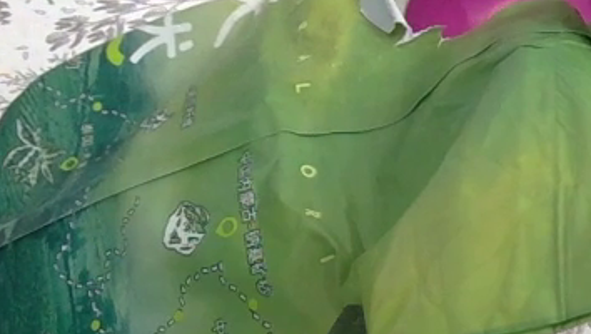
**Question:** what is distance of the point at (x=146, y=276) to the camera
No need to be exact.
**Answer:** 7 in

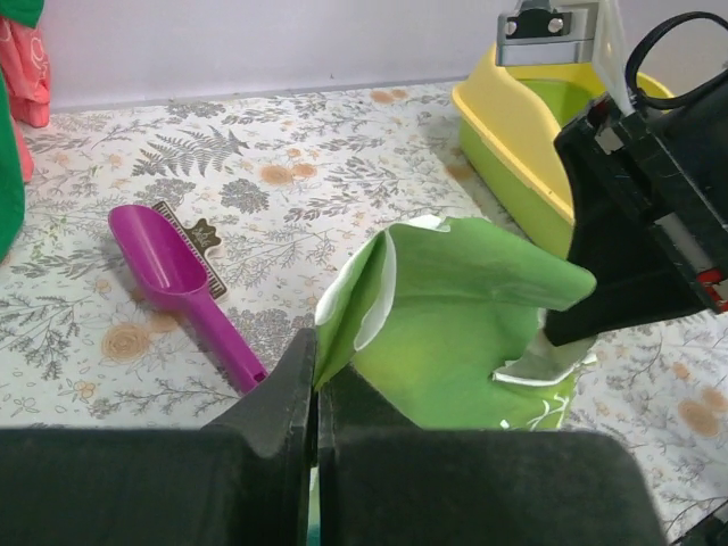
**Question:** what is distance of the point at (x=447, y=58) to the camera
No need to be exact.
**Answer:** 36 in

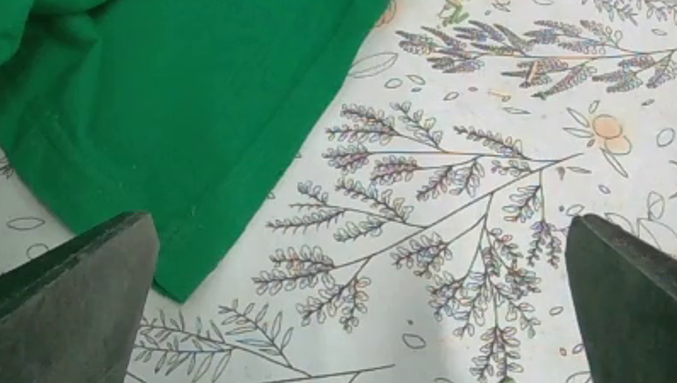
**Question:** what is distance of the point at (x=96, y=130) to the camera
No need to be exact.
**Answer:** 10 in

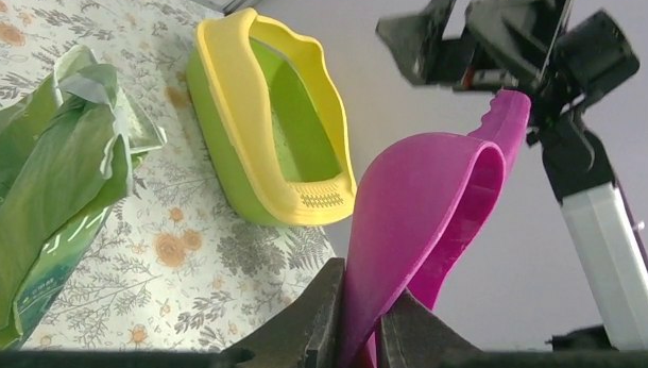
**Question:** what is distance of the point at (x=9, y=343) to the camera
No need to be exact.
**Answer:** 8 in

